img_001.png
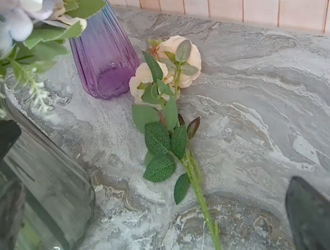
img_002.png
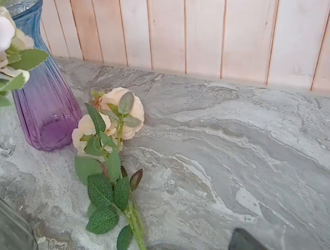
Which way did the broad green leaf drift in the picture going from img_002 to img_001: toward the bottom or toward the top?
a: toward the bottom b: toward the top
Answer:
b: toward the top
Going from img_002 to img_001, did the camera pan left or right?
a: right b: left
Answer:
b: left
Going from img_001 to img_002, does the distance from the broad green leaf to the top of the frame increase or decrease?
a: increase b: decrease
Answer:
a: increase
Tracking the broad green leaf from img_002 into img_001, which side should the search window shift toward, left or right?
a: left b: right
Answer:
b: right
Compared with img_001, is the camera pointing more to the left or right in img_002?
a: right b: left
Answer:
a: right
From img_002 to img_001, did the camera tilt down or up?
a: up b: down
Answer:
b: down
